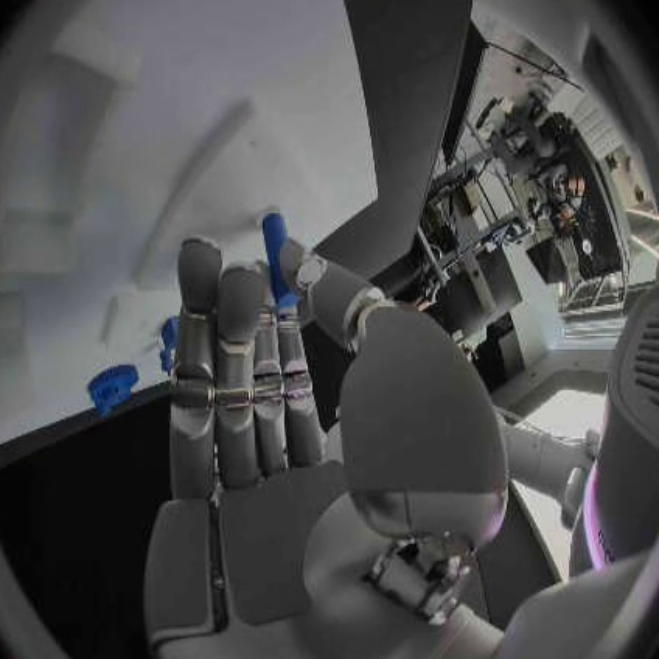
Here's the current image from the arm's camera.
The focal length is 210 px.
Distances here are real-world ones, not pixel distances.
dist the spot at pixel (389,143) to the spot at pixel (348,132) - 53 millimeters
direct distance the spot at pixel (454,140)–the spot at pixel (456,188) - 407 millimeters
the spot at pixel (389,143) vs the spot at pixel (325,213) nearer - The spot at pixel (389,143)
